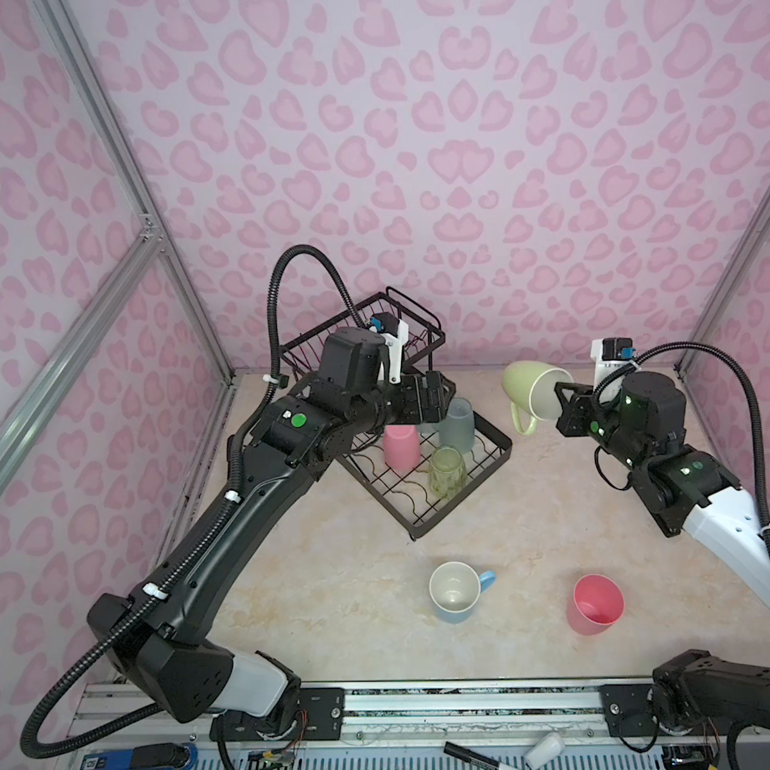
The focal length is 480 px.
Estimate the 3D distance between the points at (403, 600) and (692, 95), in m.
1.001
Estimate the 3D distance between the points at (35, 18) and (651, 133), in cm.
96.7
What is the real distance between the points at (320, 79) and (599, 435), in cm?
72.0
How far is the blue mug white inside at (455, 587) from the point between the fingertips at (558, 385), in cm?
40.5
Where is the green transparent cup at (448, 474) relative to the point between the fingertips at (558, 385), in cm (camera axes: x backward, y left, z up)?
-15.9, 16.9, -16.3
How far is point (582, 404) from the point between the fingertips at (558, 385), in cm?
10.7
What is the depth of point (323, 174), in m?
0.898
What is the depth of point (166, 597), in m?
0.406
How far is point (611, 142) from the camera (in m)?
0.864
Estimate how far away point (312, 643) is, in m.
0.823
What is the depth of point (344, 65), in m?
0.777
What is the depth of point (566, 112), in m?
0.832
